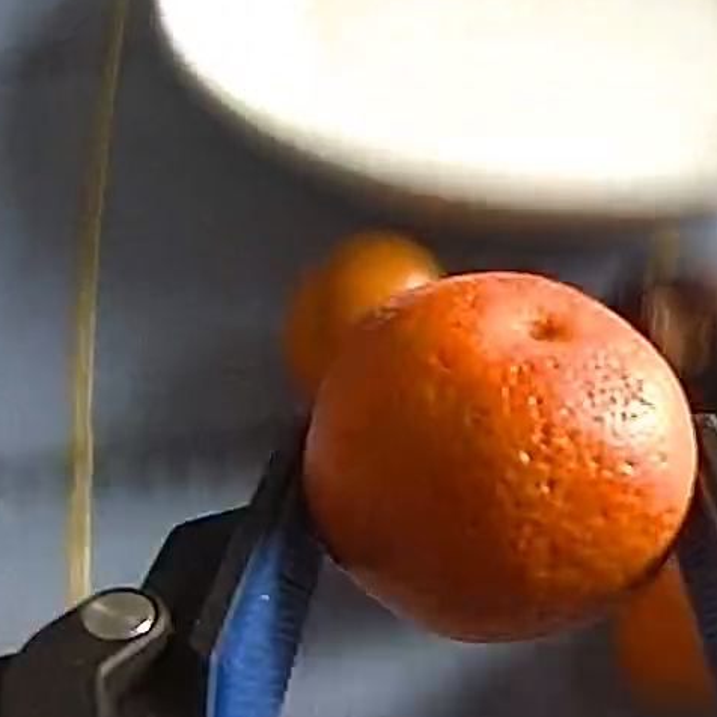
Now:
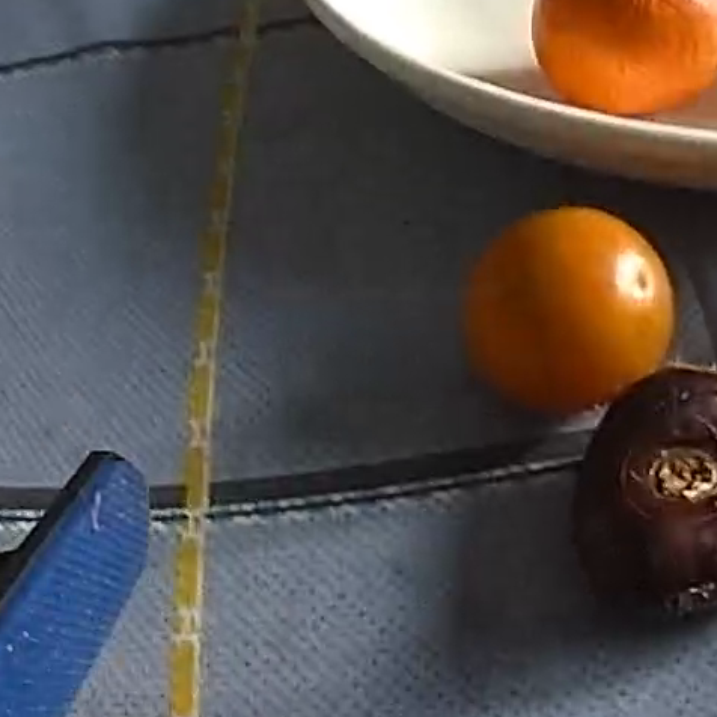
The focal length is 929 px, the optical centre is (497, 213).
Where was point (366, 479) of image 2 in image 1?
[216, 456]
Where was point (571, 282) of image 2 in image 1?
[376, 301]
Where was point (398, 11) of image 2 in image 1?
[240, 55]
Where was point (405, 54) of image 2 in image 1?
[243, 99]
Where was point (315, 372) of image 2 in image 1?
[173, 367]
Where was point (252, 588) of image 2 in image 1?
[126, 545]
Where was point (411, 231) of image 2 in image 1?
[253, 246]
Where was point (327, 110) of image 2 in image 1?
[183, 134]
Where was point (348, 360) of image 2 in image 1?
[200, 357]
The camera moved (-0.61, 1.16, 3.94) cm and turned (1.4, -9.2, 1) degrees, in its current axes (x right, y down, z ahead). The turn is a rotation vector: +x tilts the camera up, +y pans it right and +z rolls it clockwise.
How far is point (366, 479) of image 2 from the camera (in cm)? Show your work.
In image 1: (216, 456)
Lens distortion: too large to triangulate
Depth by eye ≈ 16.5 cm
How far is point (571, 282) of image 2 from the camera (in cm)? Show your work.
In image 1: (376, 301)
Lens distortion: small
Without the rotation = (376, 301) rotated by (-1.4, 9.2, -1) degrees = (527, 324)
Shift in x = 527 − 571 = -44 px
Pixels from centre = 527 − 497 = 30 px
Depth = (focal length × move right − pixels from centre × move ahead) ÷ shift = (929 × (-0.61) − 30 × 3.94) ÷ (-44) = (-566.69 − 118.2) ÷ (-44) = -684.89 ÷ (-44) = 15.6 cm
